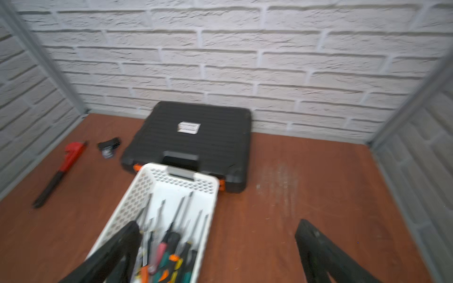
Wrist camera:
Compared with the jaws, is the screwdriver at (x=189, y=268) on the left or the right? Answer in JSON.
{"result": "left"}

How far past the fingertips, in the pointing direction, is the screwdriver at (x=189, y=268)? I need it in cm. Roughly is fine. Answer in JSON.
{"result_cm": 12}

